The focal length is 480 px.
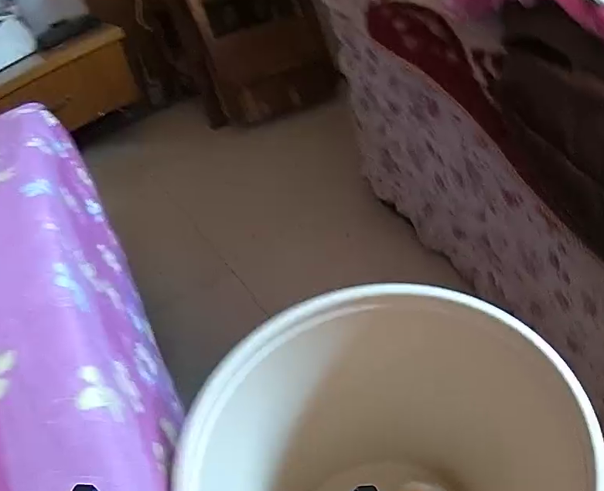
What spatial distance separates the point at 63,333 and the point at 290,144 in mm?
1108

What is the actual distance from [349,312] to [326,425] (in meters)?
0.134

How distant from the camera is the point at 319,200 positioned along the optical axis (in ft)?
3.501

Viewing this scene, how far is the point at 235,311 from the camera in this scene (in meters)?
0.843

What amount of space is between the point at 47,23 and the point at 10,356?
1.621m

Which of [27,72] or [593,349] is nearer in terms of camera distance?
[593,349]

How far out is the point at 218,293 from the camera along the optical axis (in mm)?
883

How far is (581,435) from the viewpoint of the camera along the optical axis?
24.1cm

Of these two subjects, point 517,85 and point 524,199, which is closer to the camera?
point 517,85

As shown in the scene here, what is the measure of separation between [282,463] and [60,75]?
4.296 feet

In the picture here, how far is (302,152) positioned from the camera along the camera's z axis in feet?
4.089

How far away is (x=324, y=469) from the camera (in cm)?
45.2

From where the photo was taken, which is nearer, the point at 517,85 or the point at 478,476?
the point at 478,476

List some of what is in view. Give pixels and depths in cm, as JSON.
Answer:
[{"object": "round cream plastic bin", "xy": [577, 399], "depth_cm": 25.2}]

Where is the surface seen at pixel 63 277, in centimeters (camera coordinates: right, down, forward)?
(-15.5, 1.5, 28.4)

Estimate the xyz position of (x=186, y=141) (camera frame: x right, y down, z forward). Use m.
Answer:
(-0.338, -0.332, 1.425)

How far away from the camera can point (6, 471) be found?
0.562 feet

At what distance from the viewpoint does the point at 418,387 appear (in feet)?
1.225
